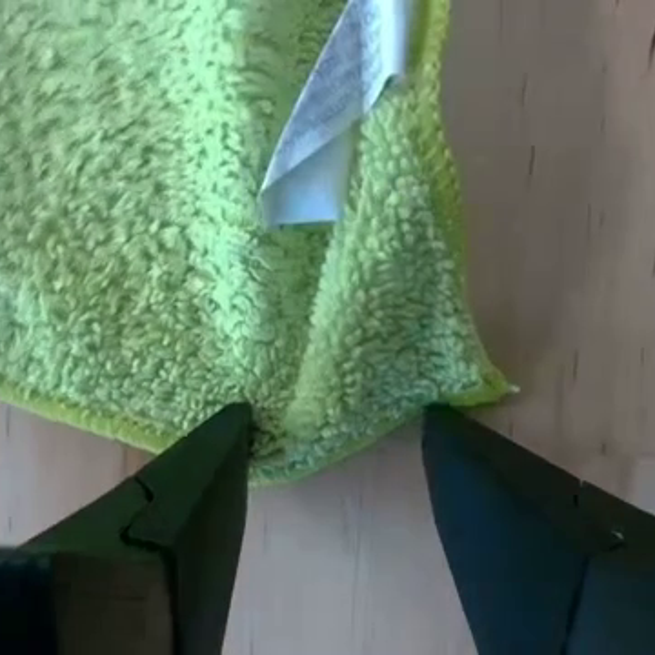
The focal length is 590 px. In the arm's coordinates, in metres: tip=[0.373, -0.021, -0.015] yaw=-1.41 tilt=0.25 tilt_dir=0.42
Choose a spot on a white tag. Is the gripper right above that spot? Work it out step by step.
White tag: pixel (333, 110)
Spot straight below the gripper: (348, 435)
Error right in the image: about -0.002 m
Error up in the image: about 0.056 m
Image right, in the arm's axes = (cos(yaw), sin(yaw)) = (cos(-1.41), sin(-1.41)) = (0.160, -0.987)
Image up, in the arm's axes = (-sin(yaw), cos(yaw)) = (0.987, 0.160)
Move = error right * image right + error up * image up = -0.002 * (0.160, -0.987) + 0.056 * (0.987, 0.160) = (0.055, 0.011) m
Goal = tip + move = (0.373, -0.021) + (0.055, 0.011) = (0.428, -0.010) m
Length of the move = sqrt(0.055^2 + 0.011^2) = 0.056 m
Lined up (within 0.02 m)? 0.056 >= 0.02, so no
